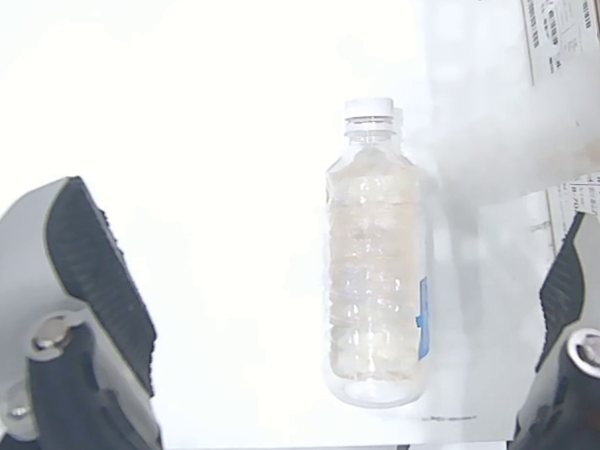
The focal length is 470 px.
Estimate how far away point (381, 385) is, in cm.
26.2
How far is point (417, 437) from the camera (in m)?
0.33
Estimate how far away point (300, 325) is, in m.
0.33
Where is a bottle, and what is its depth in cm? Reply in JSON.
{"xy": [372, 372], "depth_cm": 25.1}
